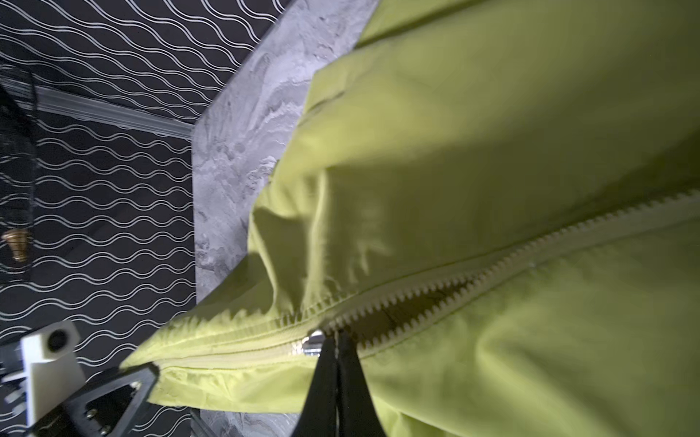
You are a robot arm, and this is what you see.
The distance between the camera and the silver zipper slider near 310,342 comes out to 4.0 inches.
The difference in camera distance, the spot at 81,149 minus the spot at 624,305, is 19.1 inches.
The distance between the lens and the spot at 334,414 is 2.4 inches.
Out of the spot at 190,245 and the spot at 298,209, closest to the camera is the spot at 298,209.
The 3D distance between the silver zipper slider near 310,342 and the spot at 298,209 comes to 3.5 inches.
From the lens, the spot at 199,231 is about 24.9 inches away.
The depth of the spot at 92,211 is 22.8 inches.
